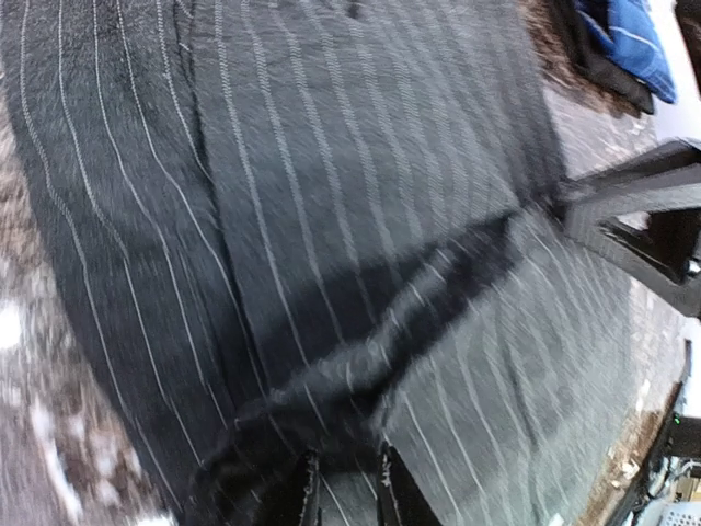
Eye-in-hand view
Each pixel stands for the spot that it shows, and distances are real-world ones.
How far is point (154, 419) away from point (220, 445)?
1.8 cm
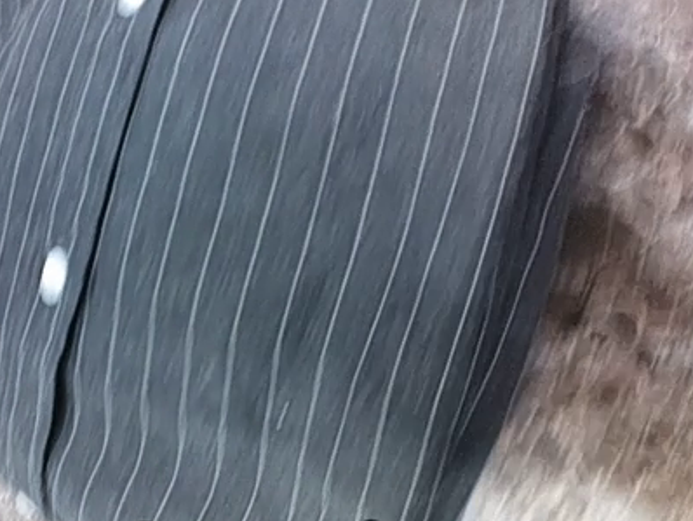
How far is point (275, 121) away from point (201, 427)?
8.1 cm
